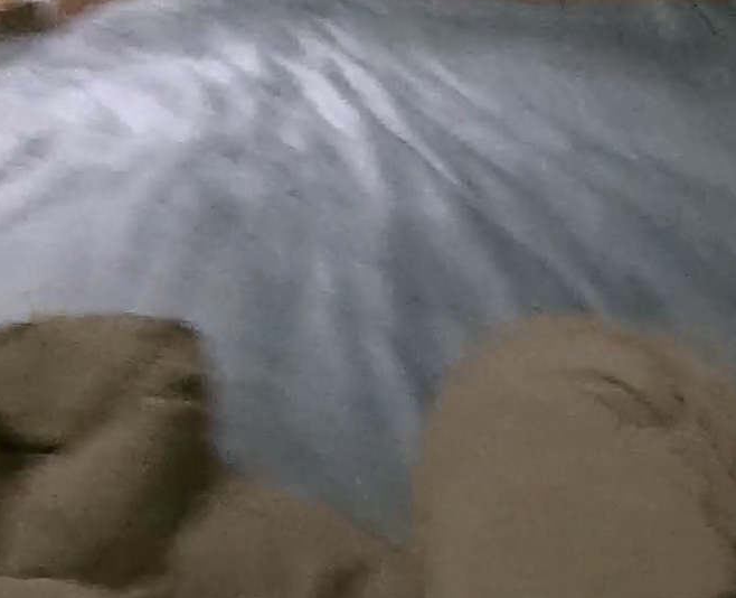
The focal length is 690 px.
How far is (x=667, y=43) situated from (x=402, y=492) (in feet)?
3.851

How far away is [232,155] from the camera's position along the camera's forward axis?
2.326 ft

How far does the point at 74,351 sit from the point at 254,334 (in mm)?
125

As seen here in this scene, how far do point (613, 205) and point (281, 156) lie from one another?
1.080 ft

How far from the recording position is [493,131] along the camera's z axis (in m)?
0.748

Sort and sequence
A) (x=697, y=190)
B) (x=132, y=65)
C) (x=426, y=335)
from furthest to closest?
(x=132, y=65) > (x=697, y=190) > (x=426, y=335)

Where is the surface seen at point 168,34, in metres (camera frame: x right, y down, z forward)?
(-0.376, -0.509, 1.193)

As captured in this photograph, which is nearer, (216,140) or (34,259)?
(34,259)

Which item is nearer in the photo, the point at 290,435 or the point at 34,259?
the point at 290,435

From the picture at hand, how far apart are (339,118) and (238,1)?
65.9 cm

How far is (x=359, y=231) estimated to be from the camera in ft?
1.809

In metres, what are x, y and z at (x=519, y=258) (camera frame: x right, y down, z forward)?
(0.112, -0.032, 0.509)

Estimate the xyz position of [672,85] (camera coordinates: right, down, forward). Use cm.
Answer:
(45.6, -36.0, 98.2)

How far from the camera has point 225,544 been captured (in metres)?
0.273

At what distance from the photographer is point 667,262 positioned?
0.502 m

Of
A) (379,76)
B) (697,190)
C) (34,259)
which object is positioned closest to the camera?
(34,259)

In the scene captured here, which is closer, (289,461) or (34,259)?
(289,461)

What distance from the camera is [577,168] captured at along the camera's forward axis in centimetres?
65.8

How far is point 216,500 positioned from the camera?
293 mm

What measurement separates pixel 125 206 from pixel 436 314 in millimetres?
334

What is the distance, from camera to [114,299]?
0.481 m

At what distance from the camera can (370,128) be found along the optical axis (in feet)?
2.489

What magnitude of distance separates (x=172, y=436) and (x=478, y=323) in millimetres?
218
